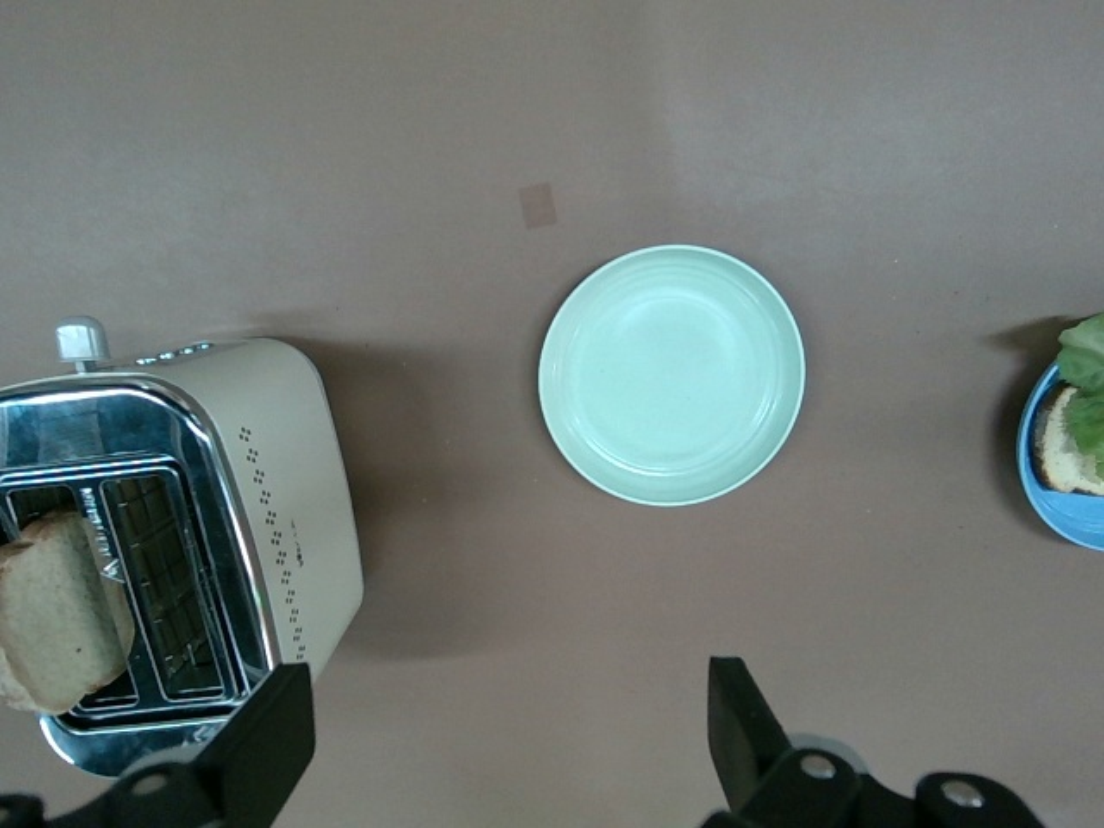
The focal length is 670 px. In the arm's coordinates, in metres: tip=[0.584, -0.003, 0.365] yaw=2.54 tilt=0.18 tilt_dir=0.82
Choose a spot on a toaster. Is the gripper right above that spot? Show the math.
Toaster: pixel (285, 501)
Where the gripper would land: (555, 381)
Error right in the picture ≈ -0.166 m
Error up in the picture ≈ -0.050 m
Picture right, in the arm's axes = (cos(yaw), sin(yaw)) = (cos(2.54), sin(2.54)) = (-0.824, 0.566)
Picture up, in the arm's axes = (-sin(yaw), cos(yaw)) = (-0.566, -0.824)
Move = error right × picture right + error up × picture up = -0.166 × (-0.824, 0.566) + (-0.050) × (-0.566, -0.824) = (0.165, -0.053) m
New position = tip + move = (0.584, -0.003) + (0.165, -0.053) = (0.749, -0.056) m
Distance to move = √(0.165² + (-0.053)²) = 0.173 m
Lined up (within 0.02 m)? 0.173 ≥ 0.02, so no
